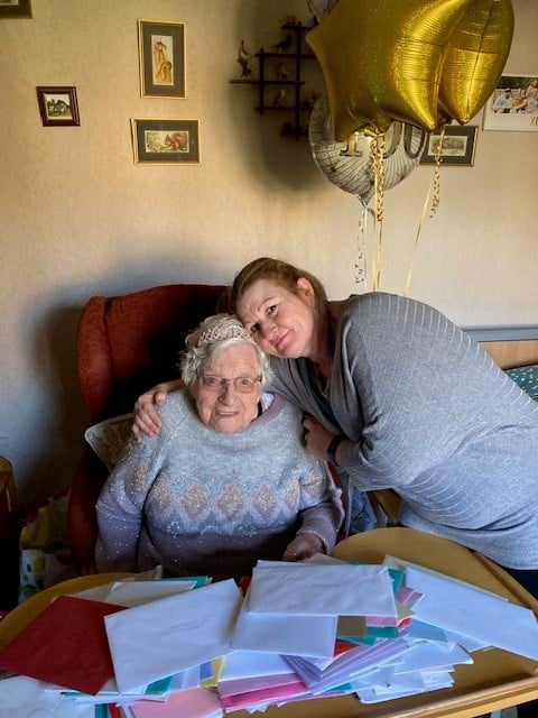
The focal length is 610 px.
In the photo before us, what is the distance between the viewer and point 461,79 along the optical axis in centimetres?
164

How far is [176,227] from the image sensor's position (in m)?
2.11

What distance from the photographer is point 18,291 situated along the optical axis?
6.86 ft

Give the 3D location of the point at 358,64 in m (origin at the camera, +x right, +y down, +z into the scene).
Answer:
(0.22, -0.71, 1.47)

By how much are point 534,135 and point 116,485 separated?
199 cm

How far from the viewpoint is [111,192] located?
2029 millimetres

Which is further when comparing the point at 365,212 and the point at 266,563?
the point at 365,212

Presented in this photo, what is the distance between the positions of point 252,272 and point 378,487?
56cm

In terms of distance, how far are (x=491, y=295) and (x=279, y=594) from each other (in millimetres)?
1822

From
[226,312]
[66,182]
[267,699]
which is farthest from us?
[66,182]

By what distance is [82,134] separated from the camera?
196 cm

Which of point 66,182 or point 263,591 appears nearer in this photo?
point 263,591

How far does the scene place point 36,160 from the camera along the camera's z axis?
196cm

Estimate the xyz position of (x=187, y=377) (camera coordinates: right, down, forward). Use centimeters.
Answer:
(-20, 5, 149)

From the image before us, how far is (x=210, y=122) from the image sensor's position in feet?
6.63

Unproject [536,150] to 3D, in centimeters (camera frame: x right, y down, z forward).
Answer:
(103, -80, 233)

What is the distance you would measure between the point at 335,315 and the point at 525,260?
4.58ft

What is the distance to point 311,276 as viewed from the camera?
4.83 feet

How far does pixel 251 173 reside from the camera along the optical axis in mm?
2104

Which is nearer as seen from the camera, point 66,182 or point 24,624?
point 24,624

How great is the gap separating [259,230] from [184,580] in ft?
4.44

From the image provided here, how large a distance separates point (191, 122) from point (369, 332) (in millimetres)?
1203

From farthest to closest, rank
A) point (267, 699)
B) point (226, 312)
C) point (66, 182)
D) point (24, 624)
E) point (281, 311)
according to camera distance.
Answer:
point (66, 182) > point (226, 312) > point (281, 311) > point (24, 624) > point (267, 699)
